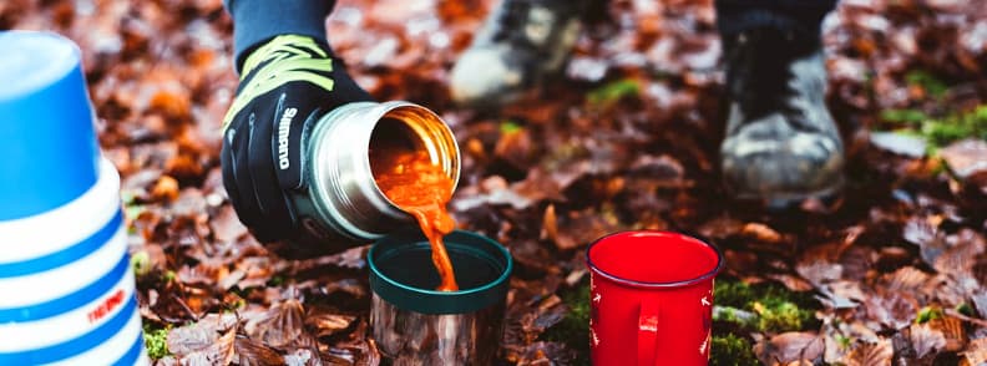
Prompt: how much further back is the hiking boot @ (x=779, y=120) compared to the thermos lid @ (x=421, y=276)
Response: 25.0 cm

Prompt: The black glove @ (x=278, y=127) closer than 50 cm to the lens? Reply YES or NO.
Response: NO

Prompt: camera to the metal cup rim @ (x=656, y=283) distance pls
Response: 94.8 cm

